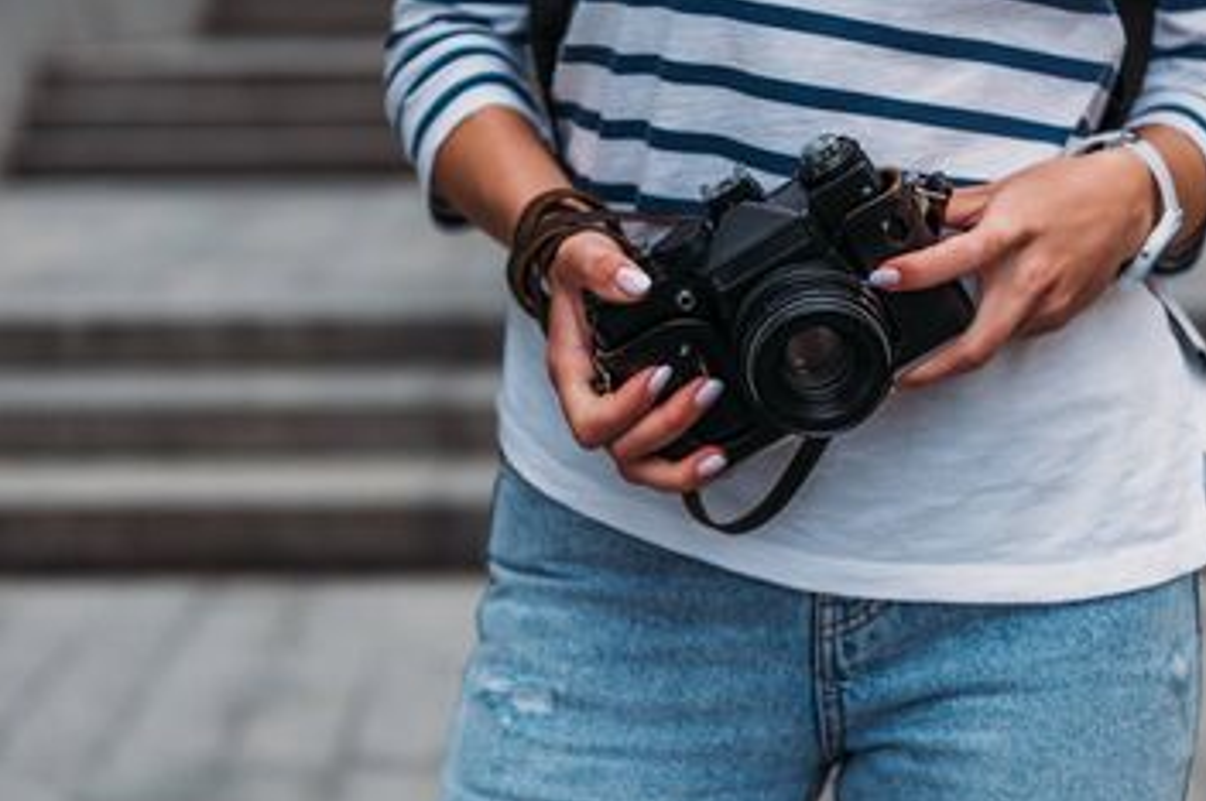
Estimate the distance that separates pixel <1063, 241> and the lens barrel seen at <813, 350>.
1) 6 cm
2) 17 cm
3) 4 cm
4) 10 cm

4)

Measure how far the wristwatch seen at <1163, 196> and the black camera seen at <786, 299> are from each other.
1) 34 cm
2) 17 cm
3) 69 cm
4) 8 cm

2)

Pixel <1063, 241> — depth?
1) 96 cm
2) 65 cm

1)

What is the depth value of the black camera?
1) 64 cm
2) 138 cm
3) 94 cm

3)

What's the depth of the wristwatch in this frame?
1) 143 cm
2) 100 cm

2)

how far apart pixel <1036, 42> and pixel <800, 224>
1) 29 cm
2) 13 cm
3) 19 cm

2)

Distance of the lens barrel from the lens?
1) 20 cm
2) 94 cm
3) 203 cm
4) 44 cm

2)

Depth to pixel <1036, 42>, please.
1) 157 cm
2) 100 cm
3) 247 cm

2)

